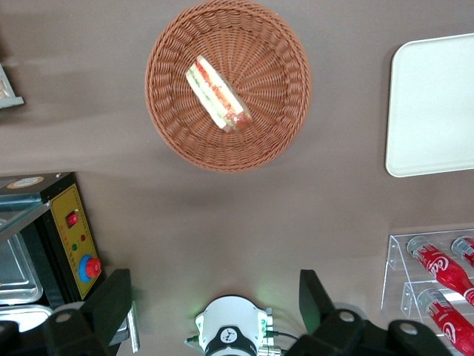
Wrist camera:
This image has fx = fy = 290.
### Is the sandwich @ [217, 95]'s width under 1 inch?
no

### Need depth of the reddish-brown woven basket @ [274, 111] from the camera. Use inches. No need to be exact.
roughly 22 inches

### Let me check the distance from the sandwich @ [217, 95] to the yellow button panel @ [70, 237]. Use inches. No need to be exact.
roughly 16 inches

